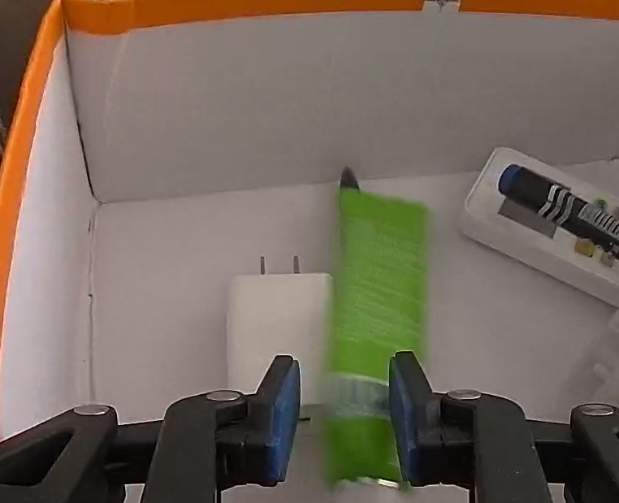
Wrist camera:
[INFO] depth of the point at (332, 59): 221 millimeters
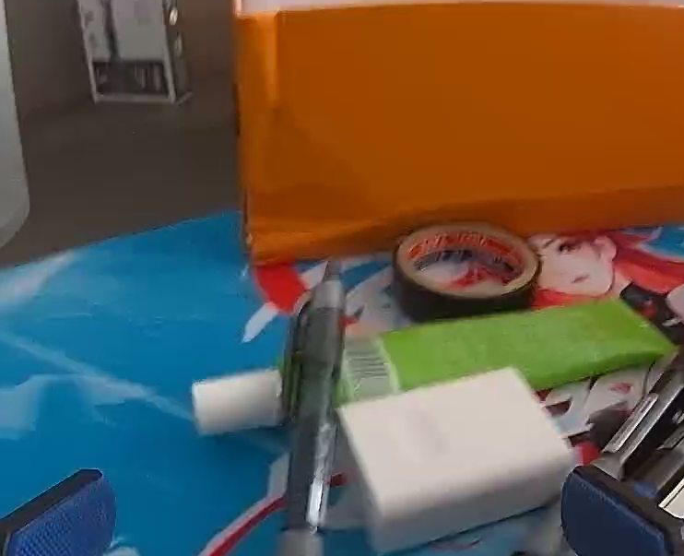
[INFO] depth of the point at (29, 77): 478 millimeters
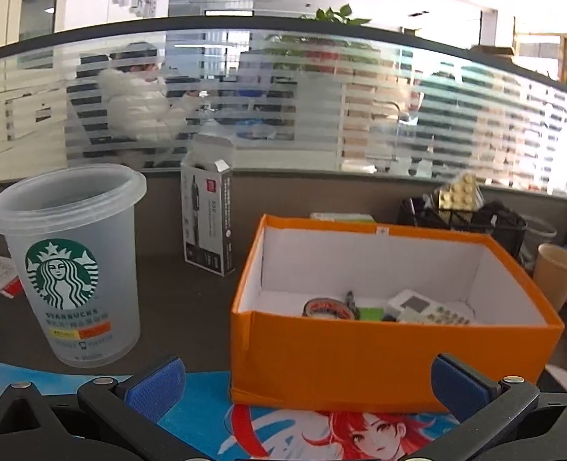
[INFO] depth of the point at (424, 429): 282 millimeters
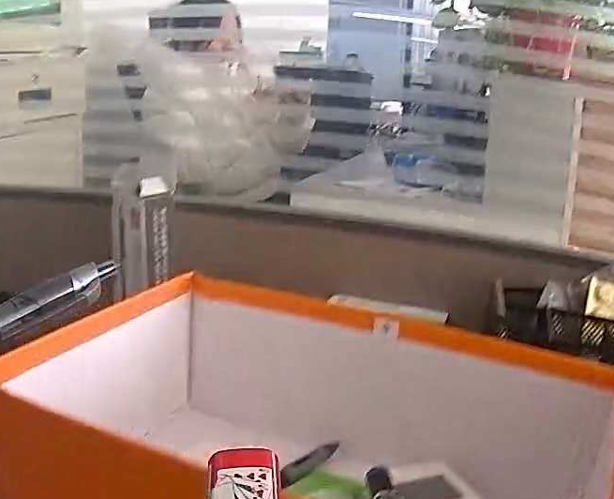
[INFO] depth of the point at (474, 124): 502 millimeters
